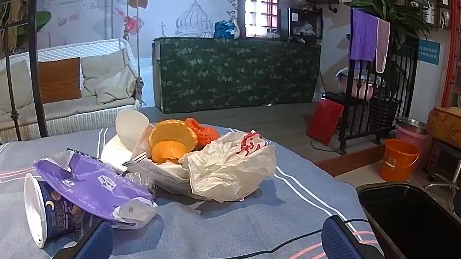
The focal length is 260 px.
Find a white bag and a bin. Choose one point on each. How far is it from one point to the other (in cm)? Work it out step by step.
White bag: at (234, 165), depth ≈ 30.6 cm
Bin: at (419, 235), depth ≈ 40.4 cm
Difference in the image plane ≈ 44.2 cm
Depth difference = 40.4 - 30.6 = 9.8 cm
Total distance = √(difference in the image plane² + depth difference²) = √(44.2² + 9.8²) = 45.3 cm
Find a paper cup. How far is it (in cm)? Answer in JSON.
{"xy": [53, 216], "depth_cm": 24.1}
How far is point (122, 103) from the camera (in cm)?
151.4
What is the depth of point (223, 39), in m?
2.433
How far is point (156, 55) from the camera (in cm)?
240.6
